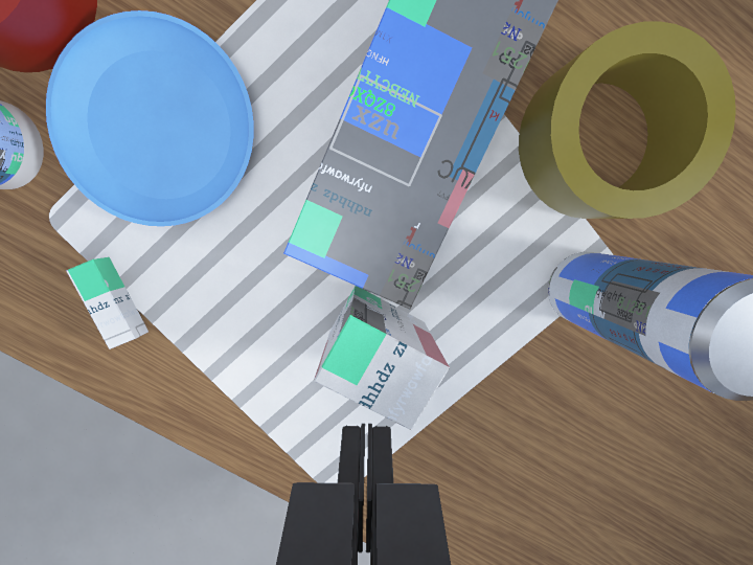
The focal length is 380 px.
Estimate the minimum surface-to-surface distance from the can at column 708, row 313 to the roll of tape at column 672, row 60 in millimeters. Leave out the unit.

24

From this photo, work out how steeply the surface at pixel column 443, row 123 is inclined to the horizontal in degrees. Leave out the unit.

0

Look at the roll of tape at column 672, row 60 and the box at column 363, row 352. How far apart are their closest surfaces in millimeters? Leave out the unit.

122

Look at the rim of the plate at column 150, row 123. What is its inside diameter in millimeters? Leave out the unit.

126

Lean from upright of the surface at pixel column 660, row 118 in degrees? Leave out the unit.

0

